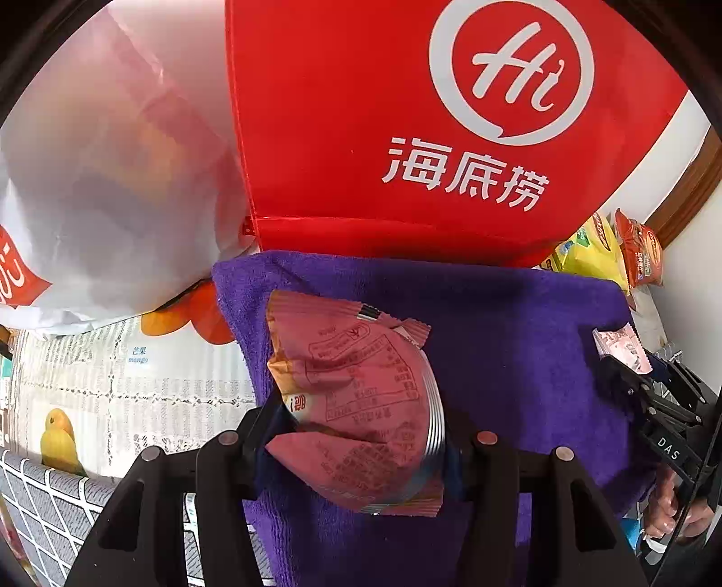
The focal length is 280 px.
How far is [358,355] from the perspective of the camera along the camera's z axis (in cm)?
9.5

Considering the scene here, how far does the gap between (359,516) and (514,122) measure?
0.201 m

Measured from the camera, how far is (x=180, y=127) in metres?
0.095

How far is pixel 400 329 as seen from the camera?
0.107 m

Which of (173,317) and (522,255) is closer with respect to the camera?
(173,317)

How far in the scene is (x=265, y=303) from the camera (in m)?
0.126

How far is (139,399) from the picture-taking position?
0.125 meters

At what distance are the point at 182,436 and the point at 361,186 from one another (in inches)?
6.48

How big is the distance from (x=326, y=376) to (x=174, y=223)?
0.369 feet

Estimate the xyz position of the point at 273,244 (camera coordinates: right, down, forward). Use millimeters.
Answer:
(-48, -40, 151)

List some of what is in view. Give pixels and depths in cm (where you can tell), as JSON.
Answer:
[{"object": "white plastic bag", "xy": [104, 181]}, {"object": "purple towel", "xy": [518, 334], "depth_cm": 17.9}, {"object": "red-pink snack packet", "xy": [356, 398], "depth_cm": 8.7}, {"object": "red tote bag", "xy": [405, 127], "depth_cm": 9.6}]

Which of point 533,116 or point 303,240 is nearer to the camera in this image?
point 533,116

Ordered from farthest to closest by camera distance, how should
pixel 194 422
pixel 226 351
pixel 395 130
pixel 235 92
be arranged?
1. pixel 226 351
2. pixel 194 422
3. pixel 395 130
4. pixel 235 92

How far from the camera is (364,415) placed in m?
0.084

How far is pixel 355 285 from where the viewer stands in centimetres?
14.6

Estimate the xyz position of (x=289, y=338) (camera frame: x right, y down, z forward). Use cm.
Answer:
(-2.4, 0.9, 9.9)

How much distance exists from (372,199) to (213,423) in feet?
0.482

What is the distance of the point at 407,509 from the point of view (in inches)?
3.26
